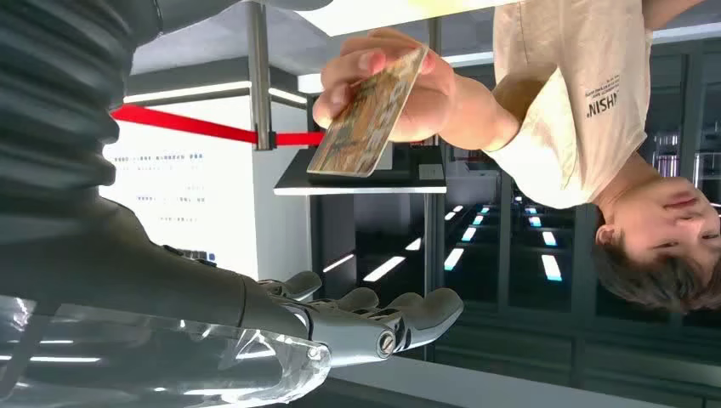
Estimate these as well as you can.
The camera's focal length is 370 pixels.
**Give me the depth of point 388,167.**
I'd say 1056 millimetres.

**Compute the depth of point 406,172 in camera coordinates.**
Around 1029 millimetres.

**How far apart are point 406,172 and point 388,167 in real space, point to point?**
60 millimetres

